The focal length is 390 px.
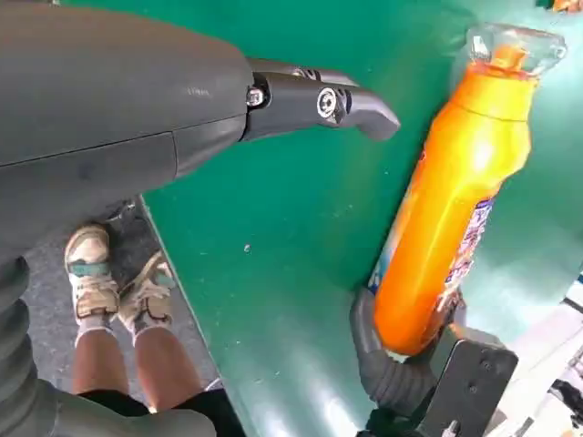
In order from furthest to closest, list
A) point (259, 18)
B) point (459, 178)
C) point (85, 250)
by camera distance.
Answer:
point (85, 250), point (459, 178), point (259, 18)

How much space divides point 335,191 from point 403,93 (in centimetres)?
8.5

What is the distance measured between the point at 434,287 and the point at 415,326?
0.145ft

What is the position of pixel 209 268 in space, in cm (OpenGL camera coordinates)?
(-5.8, -3.5, -27.7)

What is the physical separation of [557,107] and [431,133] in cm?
18.7

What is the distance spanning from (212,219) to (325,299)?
0.536 feet

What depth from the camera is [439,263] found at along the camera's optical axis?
315mm

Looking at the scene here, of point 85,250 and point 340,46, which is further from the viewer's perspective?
point 85,250

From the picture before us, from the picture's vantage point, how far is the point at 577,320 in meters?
1.436

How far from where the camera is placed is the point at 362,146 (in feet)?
0.935

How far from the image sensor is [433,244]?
31.0cm

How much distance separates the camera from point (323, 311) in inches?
15.12

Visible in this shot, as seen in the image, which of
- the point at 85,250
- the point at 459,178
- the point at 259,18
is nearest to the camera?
the point at 259,18

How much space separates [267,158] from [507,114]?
163 mm

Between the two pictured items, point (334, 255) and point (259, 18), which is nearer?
point (259, 18)

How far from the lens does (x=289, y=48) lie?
8.48 inches

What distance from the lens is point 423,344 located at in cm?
36.1

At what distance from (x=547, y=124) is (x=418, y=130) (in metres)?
0.184

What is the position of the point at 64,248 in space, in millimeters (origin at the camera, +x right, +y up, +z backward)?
(-602, -81, -1028)

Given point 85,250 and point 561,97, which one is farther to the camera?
point 85,250

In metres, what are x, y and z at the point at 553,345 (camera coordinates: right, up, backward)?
(0.932, -0.453, -1.371)

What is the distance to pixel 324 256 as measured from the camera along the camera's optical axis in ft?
1.102

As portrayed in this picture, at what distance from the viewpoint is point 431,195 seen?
29.9cm
